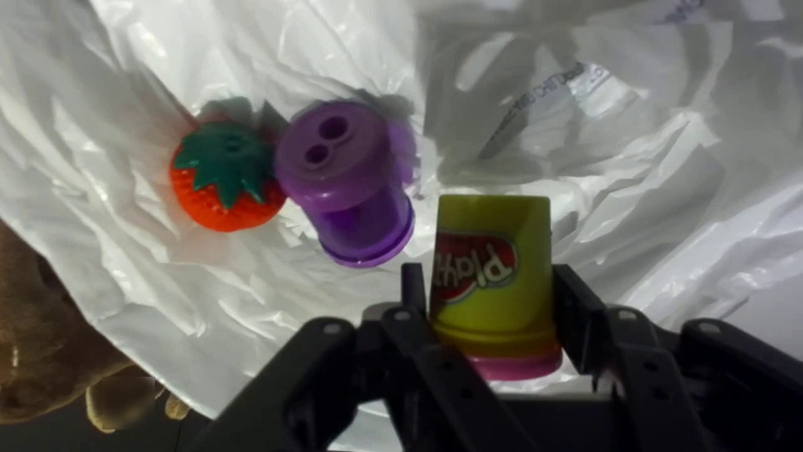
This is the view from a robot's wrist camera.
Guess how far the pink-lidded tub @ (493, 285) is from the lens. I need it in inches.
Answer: Its depth is about 5.4 inches.
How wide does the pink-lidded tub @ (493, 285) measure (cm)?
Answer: 3.7 centimetres or so.
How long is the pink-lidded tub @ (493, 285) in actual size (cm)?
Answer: It's 5.5 centimetres long.
